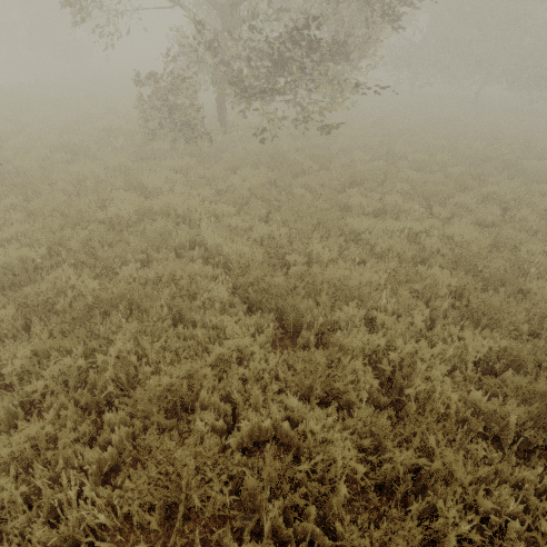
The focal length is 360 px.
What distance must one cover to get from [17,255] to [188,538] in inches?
178

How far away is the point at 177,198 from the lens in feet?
24.0

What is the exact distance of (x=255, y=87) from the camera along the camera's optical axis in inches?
415

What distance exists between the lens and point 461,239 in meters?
7.01

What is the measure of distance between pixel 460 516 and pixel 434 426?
70cm

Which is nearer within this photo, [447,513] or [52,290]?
[447,513]

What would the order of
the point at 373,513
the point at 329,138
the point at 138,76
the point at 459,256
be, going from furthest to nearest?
1. the point at 329,138
2. the point at 138,76
3. the point at 459,256
4. the point at 373,513

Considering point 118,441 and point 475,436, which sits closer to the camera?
point 118,441

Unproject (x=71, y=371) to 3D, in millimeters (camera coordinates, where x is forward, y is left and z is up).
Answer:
(3566, 2097, -1018)

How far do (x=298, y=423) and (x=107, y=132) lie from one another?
12.0 metres

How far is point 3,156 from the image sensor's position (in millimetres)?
9437

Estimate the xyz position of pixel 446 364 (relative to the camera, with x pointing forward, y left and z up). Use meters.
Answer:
(4.49, -2.09, -1.10)

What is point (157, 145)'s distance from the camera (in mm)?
10867

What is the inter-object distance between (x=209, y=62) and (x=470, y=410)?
9412 millimetres

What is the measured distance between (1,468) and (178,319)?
238 centimetres

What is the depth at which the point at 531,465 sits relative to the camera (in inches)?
140

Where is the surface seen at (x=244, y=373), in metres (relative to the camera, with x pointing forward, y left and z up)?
(3.95, 0.34, -1.10)

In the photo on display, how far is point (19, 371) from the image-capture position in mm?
3659

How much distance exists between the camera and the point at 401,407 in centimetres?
416

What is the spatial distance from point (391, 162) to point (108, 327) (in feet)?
33.6

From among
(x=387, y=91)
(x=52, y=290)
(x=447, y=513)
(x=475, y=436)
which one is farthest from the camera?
(x=387, y=91)

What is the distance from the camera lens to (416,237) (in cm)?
763

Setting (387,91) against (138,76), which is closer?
(138,76)
